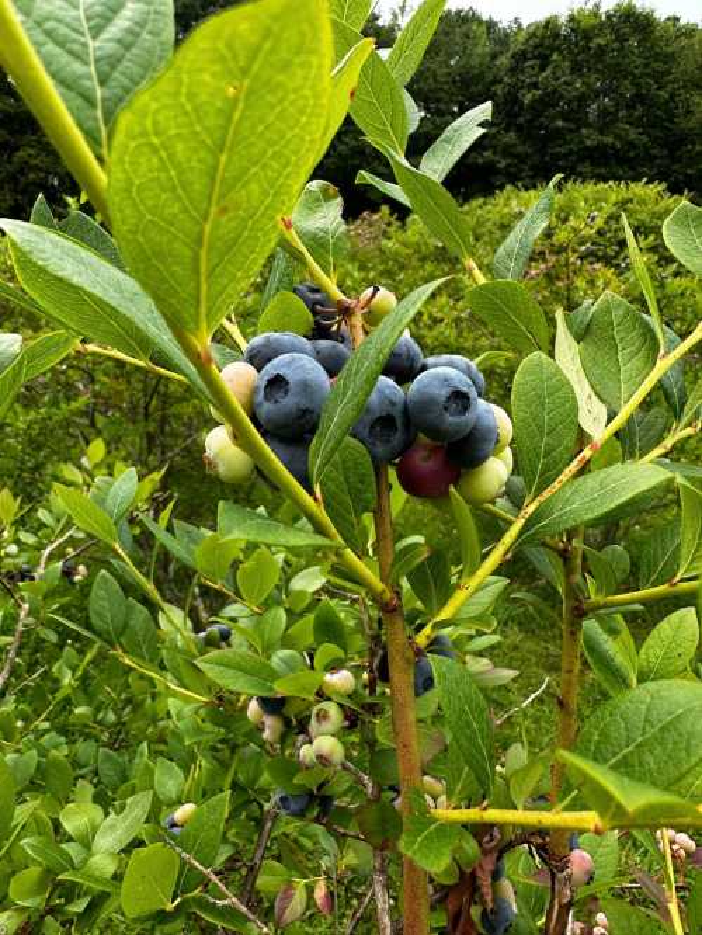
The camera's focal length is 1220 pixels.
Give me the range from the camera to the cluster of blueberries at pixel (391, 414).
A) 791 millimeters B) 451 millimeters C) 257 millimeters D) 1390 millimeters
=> C)
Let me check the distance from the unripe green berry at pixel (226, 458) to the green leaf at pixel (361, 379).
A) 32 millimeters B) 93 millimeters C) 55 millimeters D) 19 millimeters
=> C)
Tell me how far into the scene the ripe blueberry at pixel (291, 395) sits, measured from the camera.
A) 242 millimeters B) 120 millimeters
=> A)
